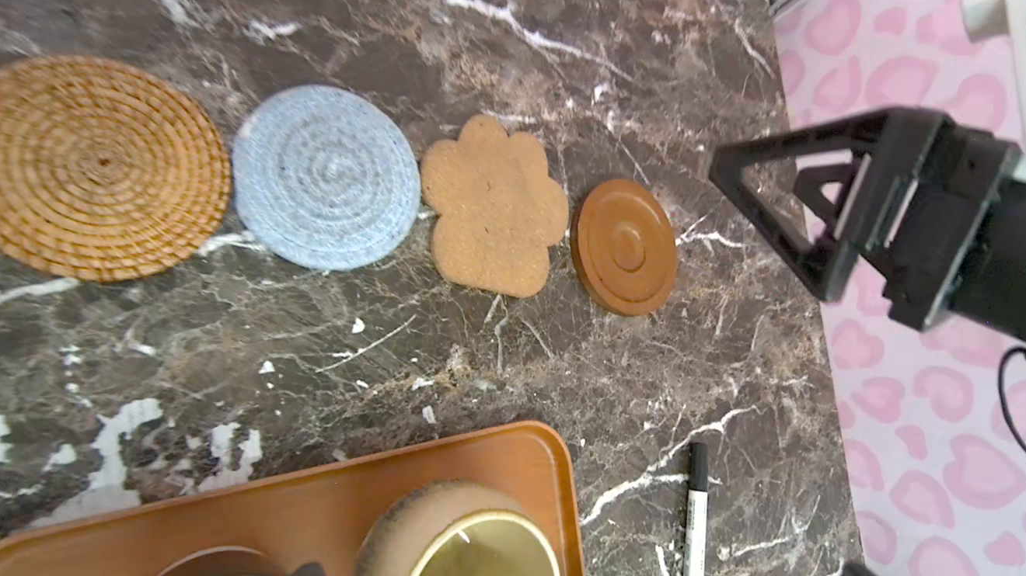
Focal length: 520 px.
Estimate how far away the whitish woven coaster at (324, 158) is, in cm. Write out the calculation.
Physical span ≈ 10.8 cm
Opposite edges: (315, 85), (337, 269)
Span in the image = √((337 - 315)² + (269 - 85)²) = 185 px
Depth = focal length × physical span / span in the image = 520 × 10.8 / 185 = 30.4 cm
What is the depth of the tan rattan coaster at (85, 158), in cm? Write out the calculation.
Physical span ≈ 10.5 cm
Opposite edges: (67, 275), (103, 59)
Span in the image = √((103 - 67)² + (275 - 59)²) = 219 px
Depth = focal length × physical span / span in the image = 520 × 10.5 / 219 = 24.9 cm
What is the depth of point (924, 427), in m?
0.602
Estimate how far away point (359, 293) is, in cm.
32.4
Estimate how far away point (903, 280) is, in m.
0.187
